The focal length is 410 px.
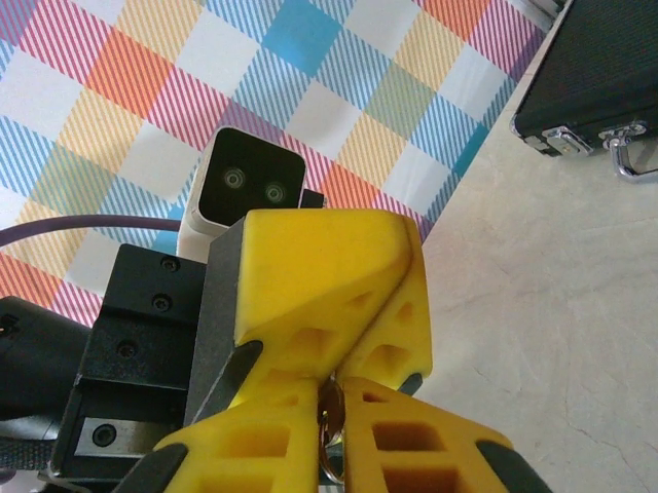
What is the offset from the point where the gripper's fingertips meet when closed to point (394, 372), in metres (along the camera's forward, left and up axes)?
(0.004, -0.015, 0.005)

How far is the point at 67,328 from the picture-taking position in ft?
0.587

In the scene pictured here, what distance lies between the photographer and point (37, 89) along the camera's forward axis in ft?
1.741

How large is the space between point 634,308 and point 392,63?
0.482m

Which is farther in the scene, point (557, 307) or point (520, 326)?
point (520, 326)

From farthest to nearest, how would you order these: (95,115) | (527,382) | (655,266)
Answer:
(95,115)
(527,382)
(655,266)

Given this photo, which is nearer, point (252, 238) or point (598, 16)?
point (252, 238)

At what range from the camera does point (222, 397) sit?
86 millimetres

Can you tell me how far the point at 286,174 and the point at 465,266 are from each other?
350mm

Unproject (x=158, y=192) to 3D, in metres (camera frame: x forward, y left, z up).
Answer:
(0.585, 0.240, 0.080)

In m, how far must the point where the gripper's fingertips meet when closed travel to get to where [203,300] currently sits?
0.044

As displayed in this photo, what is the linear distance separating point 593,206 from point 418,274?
1.114 ft

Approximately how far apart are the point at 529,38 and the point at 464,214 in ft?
1.134

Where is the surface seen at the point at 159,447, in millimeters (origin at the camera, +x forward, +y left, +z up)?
(64, 26, -32)

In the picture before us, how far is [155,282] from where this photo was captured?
0.130 metres

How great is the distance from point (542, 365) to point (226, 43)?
1.802 feet

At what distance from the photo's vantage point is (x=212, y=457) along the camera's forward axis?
0.061 m

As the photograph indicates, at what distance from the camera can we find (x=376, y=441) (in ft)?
0.232

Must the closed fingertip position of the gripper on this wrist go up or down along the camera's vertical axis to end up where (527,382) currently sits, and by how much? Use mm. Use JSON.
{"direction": "down", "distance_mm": 72}

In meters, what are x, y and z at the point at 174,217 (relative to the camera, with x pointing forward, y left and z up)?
(0.594, 0.221, 0.045)

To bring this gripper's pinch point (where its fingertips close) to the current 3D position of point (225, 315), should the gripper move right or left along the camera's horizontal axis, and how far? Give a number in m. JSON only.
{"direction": "left", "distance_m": 0.023}

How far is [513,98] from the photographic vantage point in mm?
560

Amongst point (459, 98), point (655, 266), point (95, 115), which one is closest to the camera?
point (655, 266)

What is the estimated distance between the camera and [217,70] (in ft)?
1.866

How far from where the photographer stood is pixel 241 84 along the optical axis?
578 millimetres

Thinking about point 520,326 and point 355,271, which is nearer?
point 355,271

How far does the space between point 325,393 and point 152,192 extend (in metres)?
0.562
